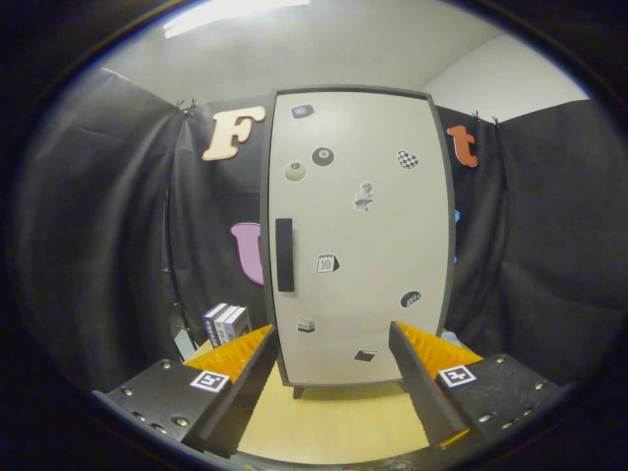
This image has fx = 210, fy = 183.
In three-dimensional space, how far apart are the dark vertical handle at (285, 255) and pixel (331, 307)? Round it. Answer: ~12 cm
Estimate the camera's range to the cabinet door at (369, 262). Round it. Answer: ~32 cm
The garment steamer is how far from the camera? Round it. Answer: can't see any garment steamer
